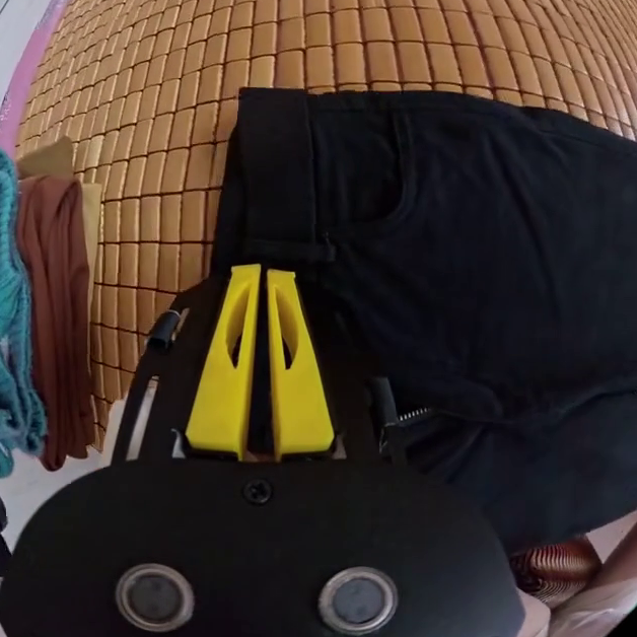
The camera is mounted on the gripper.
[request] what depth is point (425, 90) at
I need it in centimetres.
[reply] 14.9
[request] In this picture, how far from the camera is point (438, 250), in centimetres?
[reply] 16.7
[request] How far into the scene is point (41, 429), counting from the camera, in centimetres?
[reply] 13.6
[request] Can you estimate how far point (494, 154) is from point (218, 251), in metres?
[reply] 0.198
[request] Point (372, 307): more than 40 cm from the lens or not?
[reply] no
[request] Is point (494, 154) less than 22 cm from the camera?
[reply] yes
